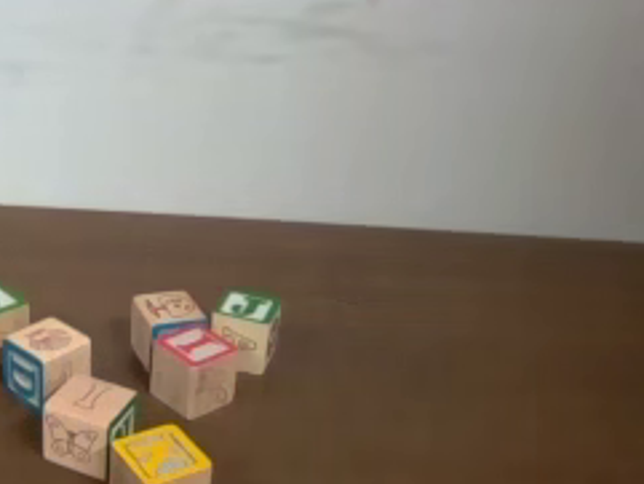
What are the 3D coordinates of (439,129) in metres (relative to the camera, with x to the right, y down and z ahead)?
(0.074, -0.074, 0.630)

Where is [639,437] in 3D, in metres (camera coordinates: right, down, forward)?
(0.147, 0.095, 0.457)

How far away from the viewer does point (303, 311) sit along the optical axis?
51.9 centimetres

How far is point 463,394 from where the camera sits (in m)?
0.465

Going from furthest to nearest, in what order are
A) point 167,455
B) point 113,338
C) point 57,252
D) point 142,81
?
point 142,81, point 57,252, point 113,338, point 167,455

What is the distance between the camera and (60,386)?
14.91 inches

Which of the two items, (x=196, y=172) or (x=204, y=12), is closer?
(x=204, y=12)

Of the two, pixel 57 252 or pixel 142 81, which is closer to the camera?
pixel 57 252

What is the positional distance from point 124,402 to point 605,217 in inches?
17.16

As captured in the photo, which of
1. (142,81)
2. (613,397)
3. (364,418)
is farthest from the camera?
(142,81)

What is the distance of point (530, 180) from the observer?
0.659m

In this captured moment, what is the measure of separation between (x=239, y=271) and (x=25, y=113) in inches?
7.20

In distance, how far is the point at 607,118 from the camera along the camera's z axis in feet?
2.129

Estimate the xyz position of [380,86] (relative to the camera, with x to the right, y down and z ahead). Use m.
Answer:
(0.035, -0.102, 0.611)

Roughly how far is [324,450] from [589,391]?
0.527 feet

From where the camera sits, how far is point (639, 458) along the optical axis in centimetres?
44.0

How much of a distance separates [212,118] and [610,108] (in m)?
0.262

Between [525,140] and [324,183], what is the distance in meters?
0.135

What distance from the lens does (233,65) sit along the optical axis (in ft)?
1.922

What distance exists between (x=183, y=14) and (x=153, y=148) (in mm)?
91

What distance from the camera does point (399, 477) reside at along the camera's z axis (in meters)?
0.392

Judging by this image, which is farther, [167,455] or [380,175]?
[380,175]

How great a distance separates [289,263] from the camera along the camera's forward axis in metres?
0.575
